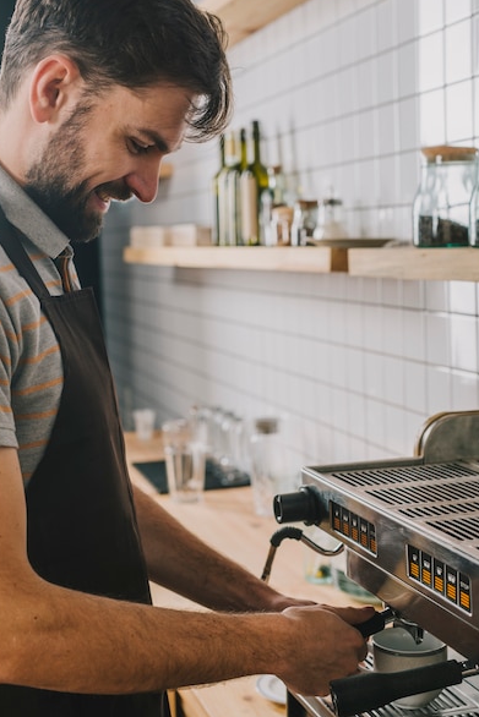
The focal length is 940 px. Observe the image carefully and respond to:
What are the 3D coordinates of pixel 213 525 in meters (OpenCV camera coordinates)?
(-0.07, 0.44, 2.45)

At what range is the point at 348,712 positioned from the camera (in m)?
0.99

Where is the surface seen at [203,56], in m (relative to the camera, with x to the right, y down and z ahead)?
(-0.05, -0.41, 1.29)

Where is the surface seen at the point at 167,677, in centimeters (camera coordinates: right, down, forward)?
(-8, 36, 106)

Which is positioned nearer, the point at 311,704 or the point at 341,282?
the point at 311,704

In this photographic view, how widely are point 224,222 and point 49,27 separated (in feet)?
4.84

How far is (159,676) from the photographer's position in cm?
106

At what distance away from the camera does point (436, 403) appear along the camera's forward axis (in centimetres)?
188

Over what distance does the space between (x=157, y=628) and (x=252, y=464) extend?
4.96 ft

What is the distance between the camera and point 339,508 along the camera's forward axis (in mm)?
1138

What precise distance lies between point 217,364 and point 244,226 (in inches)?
33.1

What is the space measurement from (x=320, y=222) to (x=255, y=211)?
404mm

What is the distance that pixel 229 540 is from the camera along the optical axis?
2.31 meters

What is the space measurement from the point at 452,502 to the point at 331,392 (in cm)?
128

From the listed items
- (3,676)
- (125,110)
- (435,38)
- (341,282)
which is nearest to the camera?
(3,676)

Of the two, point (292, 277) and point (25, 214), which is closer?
point (25, 214)

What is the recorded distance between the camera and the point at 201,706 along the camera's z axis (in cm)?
149

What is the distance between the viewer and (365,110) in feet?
6.88

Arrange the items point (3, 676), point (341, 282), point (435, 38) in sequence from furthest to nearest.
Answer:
point (341, 282), point (435, 38), point (3, 676)

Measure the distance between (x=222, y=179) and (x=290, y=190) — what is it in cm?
35

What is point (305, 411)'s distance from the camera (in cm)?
254

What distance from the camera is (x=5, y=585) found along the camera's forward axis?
983mm

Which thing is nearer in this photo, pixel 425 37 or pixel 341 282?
pixel 425 37
